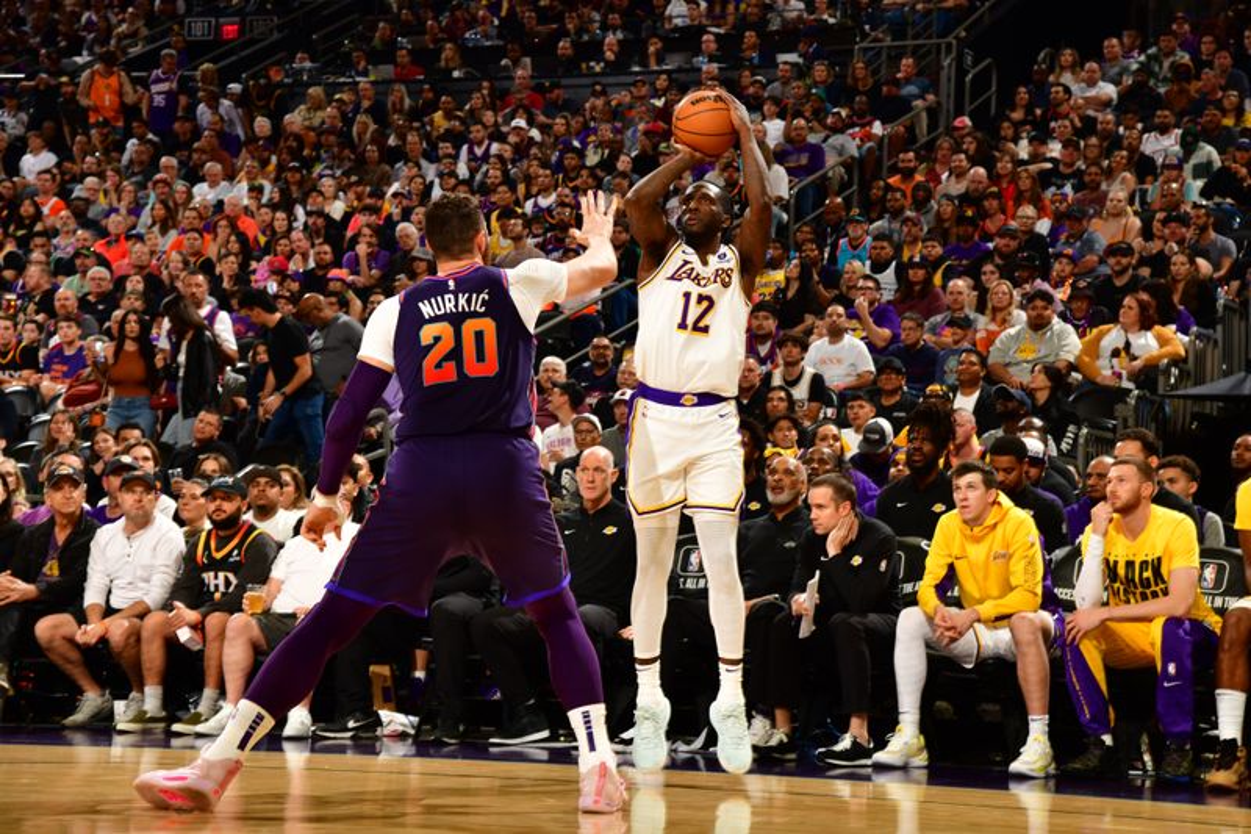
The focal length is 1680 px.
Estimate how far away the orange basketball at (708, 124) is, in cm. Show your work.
Edge pixels: (706, 89), (706, 158)
Real span ≈ 28.0 cm
Span in pixels = 158 − 89 = 69 px
Depth = focal length × real span / span in pixels = 1680 × 28.0 / 69 = 681.7 cm
